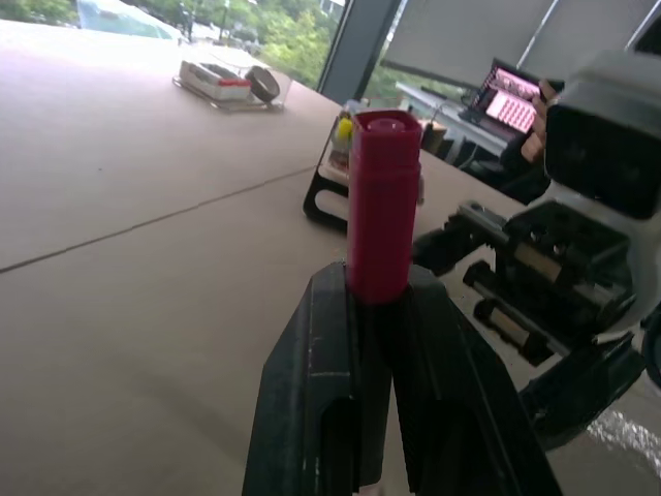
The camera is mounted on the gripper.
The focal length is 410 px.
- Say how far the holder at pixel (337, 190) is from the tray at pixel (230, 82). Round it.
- 10 in
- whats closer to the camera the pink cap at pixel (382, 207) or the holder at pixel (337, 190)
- The pink cap
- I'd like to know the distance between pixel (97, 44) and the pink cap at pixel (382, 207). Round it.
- 24 in
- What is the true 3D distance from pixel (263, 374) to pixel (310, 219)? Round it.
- 11 in
